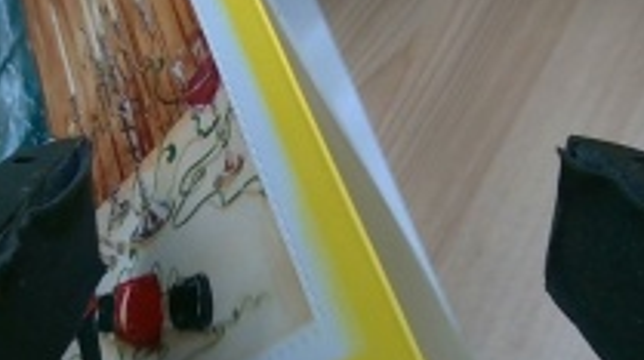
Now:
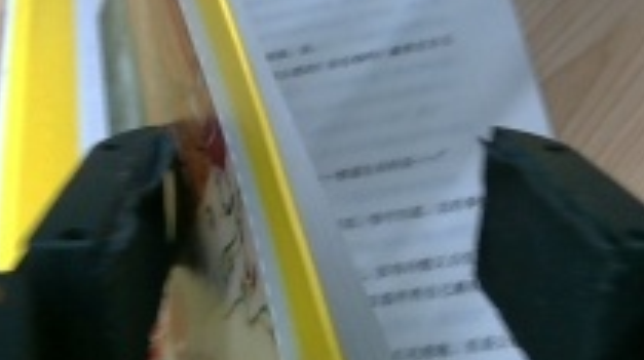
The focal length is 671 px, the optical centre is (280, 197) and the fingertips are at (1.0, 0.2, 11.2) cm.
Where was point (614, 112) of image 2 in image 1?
[421, 103]
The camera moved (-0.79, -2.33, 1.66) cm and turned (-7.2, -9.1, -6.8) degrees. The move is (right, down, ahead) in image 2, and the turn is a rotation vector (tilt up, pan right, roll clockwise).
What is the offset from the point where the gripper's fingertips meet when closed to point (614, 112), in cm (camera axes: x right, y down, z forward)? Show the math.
In image 1: (421, 103)
Lens distortion: small
Corrected for the turn = (421, 103) rotated by (7.2, 9.1, 6.8) degrees = (559, 34)
Parallax in y = 34 - 112 = -78 px
Pixels from centre = 34 - 197 = -163 px
Depth = (focal length * move down - pixels from centre * move ahead) / parallax = (671 * (-2.33) - (-163) * 1.66) / (-78) = (-1563.43 - (-270.58)) / (-78) = -1292.85 / (-78) = 16.6 cm
Right of the camera = (x - centre x) * depth / focal length = (614 - 280) * 16.6 / 671 = 8.3 cm
Down from the camera = (y - centre y) * depth / focal length = (112 - 197) * 16.6 / 671 = -2.1 cm
From the fingertips = (right, down, depth) - fingertips = (8.3, -2.1, 16.6) - (1.0, 0.2, 11.2) = (7.3, -2.3, 5.4) cm
Would the fingertips close on that exact spot? no
